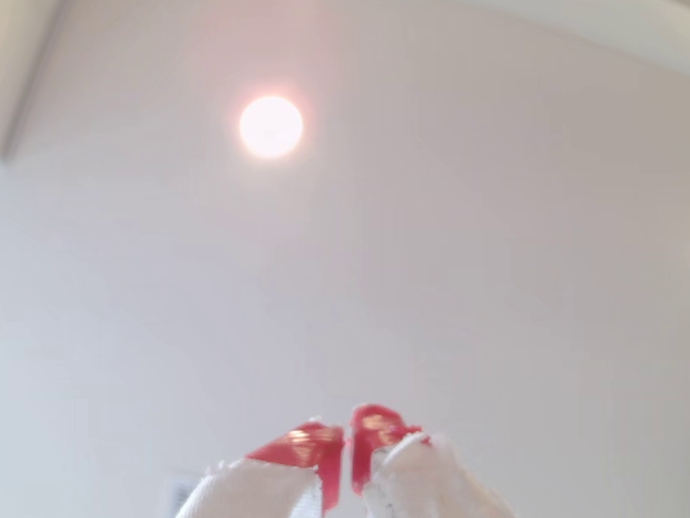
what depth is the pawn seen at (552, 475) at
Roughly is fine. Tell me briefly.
I can't tell, because I don't see any pawn.
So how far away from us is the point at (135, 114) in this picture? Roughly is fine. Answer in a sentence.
Along the camera's viewing axis, the point at (135, 114) is 77 cm out.
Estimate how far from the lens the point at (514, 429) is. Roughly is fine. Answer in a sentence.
The camera's distance to the point at (514, 429) comes out to 74 cm.
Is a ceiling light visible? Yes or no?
Yes
